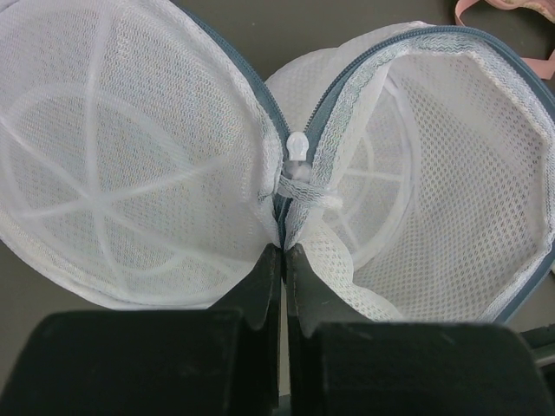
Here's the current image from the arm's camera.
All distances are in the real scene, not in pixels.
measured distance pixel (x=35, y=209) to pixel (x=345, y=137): 14 cm
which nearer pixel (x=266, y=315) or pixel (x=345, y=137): pixel (x=266, y=315)
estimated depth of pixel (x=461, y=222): 18 cm
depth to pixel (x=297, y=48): 25 cm
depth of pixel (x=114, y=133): 13 cm
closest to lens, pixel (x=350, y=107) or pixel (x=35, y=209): pixel (x=350, y=107)
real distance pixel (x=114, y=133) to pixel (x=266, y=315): 10 cm
